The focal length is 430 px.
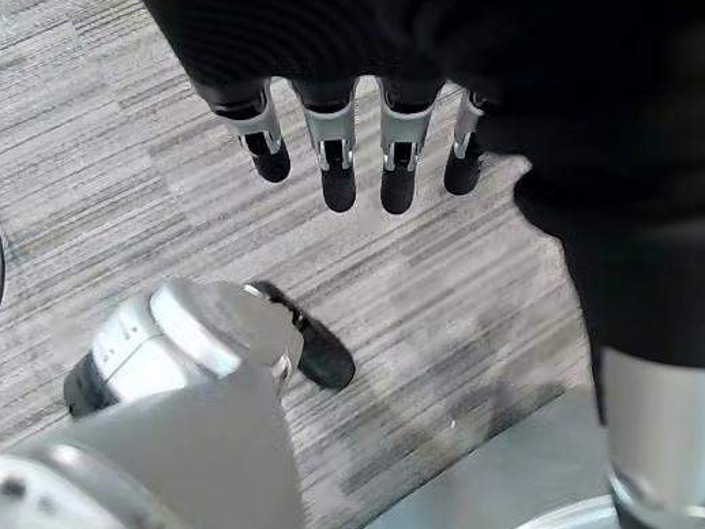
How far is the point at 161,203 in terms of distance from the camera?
1.898ft

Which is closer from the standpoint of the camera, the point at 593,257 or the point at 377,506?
the point at 593,257

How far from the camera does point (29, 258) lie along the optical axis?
559mm

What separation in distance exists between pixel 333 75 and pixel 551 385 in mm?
610

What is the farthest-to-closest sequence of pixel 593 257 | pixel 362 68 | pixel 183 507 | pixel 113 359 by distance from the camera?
pixel 113 359 → pixel 183 507 → pixel 362 68 → pixel 593 257

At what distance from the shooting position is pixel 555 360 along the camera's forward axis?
0.59m

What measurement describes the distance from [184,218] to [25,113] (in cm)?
23.9

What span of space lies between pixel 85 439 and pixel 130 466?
17 mm

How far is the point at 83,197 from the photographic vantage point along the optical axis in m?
0.57

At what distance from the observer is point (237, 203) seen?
0.57m

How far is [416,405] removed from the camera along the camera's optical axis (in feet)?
1.86

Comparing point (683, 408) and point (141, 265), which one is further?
point (141, 265)

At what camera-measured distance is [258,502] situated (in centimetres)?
14.6

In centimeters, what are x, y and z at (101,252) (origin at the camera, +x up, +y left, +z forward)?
(1.4, 32.4, 56.6)

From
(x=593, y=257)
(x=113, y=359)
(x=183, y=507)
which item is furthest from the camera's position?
(x=113, y=359)

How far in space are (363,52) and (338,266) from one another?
49.2cm

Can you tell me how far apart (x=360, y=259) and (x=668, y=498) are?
1.676 feet

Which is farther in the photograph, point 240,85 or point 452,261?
point 452,261

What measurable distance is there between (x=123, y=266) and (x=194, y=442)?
1.599ft

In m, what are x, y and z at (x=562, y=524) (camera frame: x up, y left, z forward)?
(-0.241, -0.194, 0.381)

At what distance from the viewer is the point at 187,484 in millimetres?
130

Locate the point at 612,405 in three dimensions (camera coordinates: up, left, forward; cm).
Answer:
(-2.4, -4.5, 7.1)

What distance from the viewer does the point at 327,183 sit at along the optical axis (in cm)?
19.1
